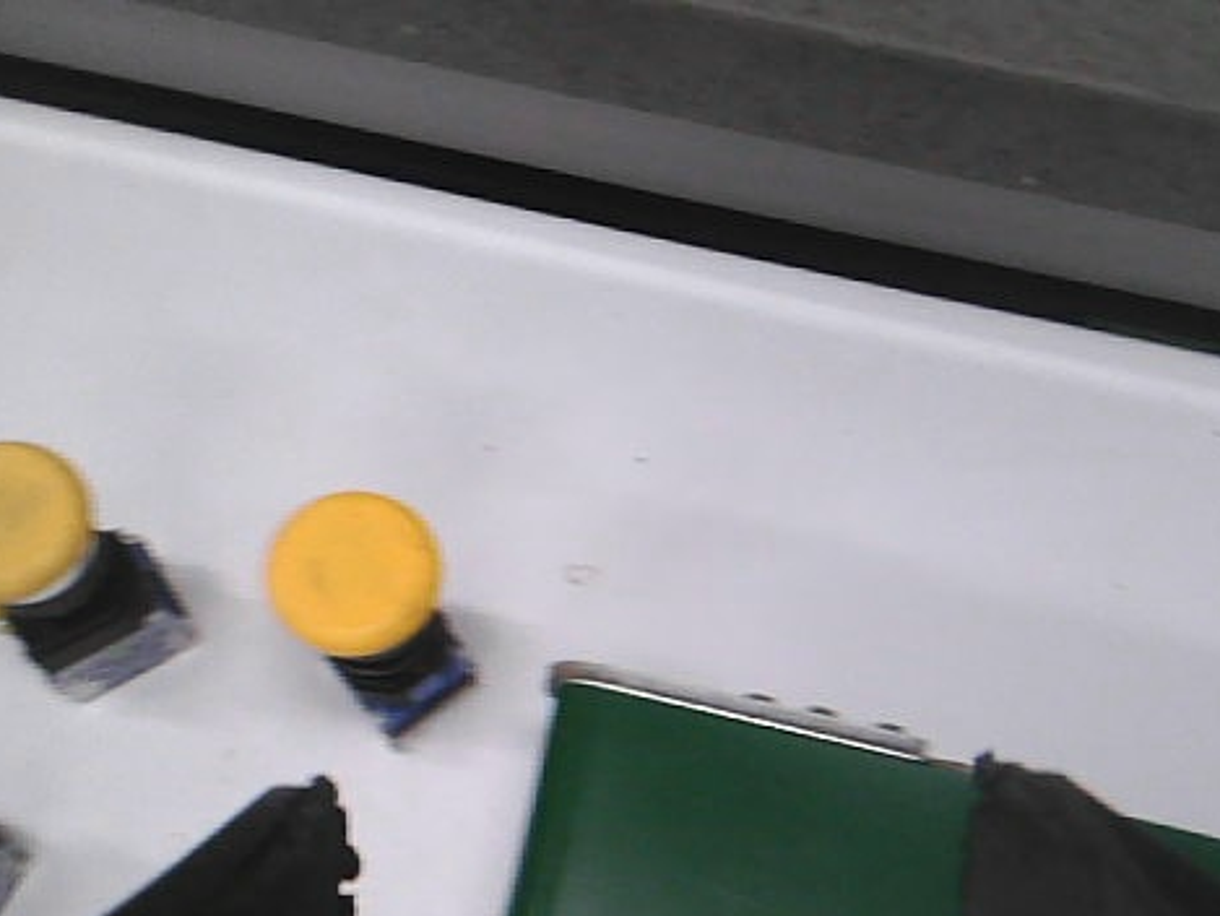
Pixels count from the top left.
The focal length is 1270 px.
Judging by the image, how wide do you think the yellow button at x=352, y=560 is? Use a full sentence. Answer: For the yellow button at x=352, y=560, the width is 36 mm.
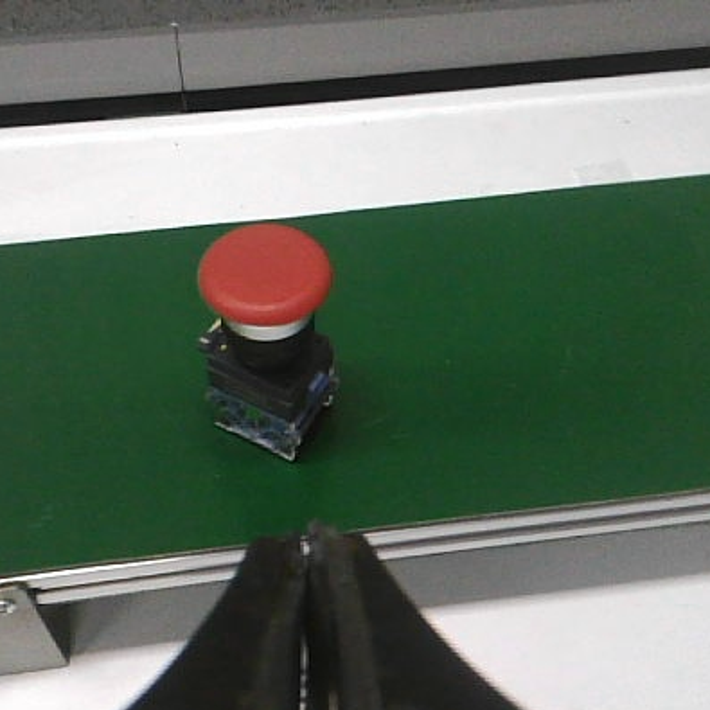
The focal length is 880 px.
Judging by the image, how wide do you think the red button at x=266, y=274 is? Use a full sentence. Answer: For the red button at x=266, y=274, the width is 36 mm.
